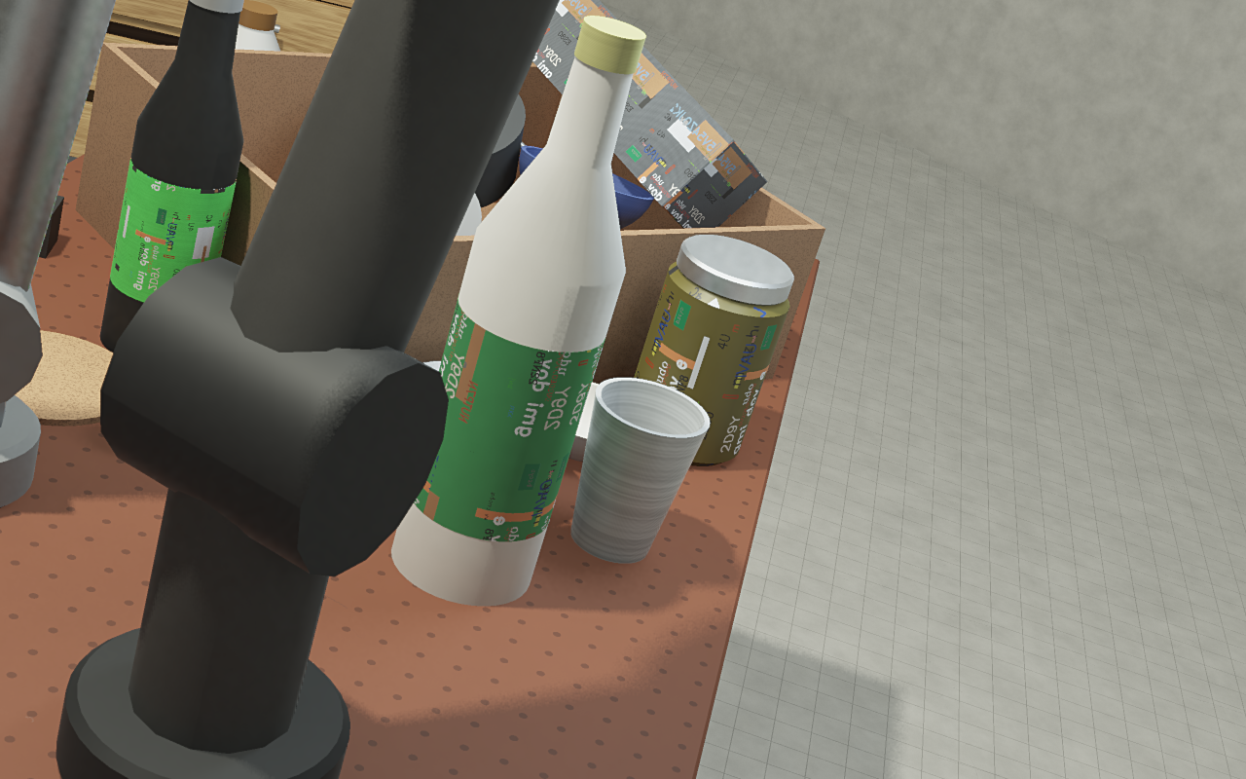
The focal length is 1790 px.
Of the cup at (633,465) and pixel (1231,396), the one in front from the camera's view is the cup at (633,465).
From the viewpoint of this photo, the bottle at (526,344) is eighty-six centimetres away.
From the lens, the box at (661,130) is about one hundred twenty-four centimetres away.
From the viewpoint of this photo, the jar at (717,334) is one hundred nine centimetres away.
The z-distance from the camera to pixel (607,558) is one hundred centimetres.
